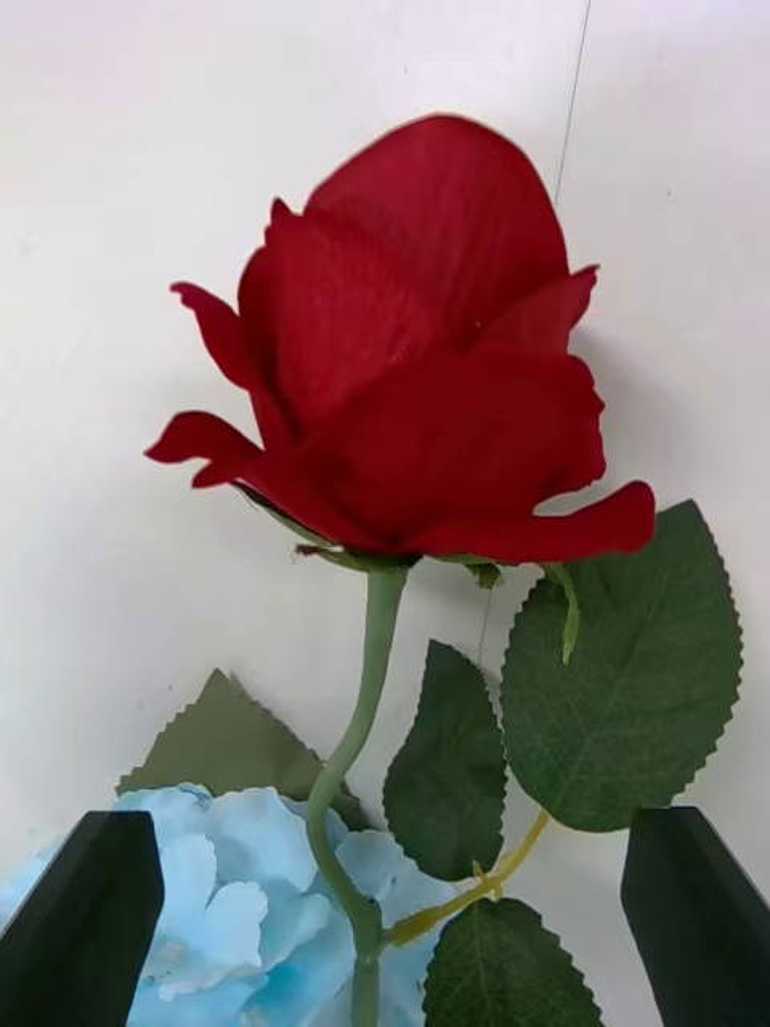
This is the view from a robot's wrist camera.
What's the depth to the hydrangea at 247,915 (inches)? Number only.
5.7
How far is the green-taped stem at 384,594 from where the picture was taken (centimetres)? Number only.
12.2
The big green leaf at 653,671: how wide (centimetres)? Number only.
5.3
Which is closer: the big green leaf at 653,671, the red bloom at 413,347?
red bloom
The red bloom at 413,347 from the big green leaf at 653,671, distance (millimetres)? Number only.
79
